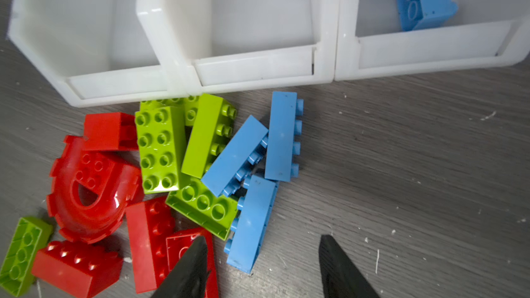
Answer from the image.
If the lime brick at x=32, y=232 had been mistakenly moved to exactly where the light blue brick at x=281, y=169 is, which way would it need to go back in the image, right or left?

left

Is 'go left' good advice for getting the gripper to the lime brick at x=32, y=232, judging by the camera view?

yes

